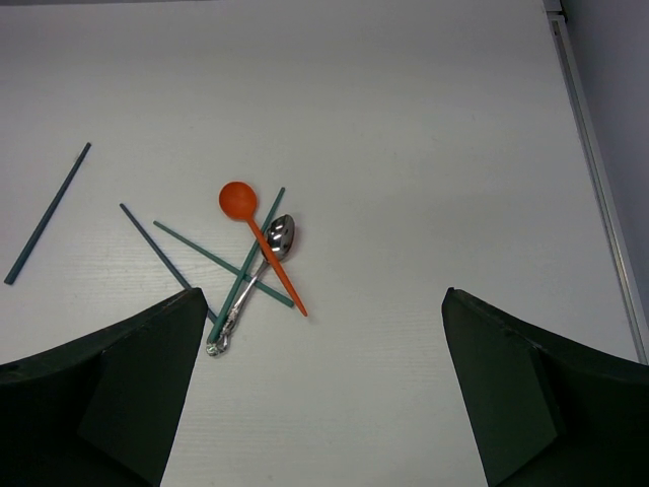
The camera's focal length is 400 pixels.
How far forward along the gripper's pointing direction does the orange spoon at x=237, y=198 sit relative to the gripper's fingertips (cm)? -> 24.8 centimeters.
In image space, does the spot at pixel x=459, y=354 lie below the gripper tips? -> Yes.
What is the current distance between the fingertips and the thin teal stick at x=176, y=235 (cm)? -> 34.0 centimeters.
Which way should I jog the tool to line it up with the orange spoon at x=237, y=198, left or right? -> Left.
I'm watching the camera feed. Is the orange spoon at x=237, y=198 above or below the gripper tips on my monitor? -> Above.
